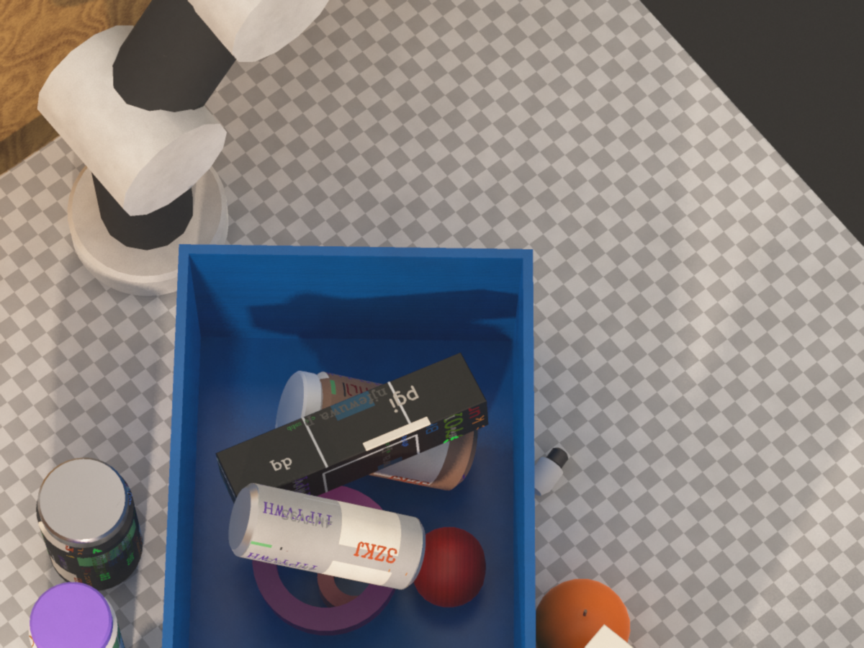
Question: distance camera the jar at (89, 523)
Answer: 2.12 m

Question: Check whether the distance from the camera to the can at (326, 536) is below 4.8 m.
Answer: Yes

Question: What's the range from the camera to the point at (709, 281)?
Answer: 2.33 m

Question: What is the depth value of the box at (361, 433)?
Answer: 2.12 m

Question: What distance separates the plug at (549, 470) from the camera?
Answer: 2.24 m

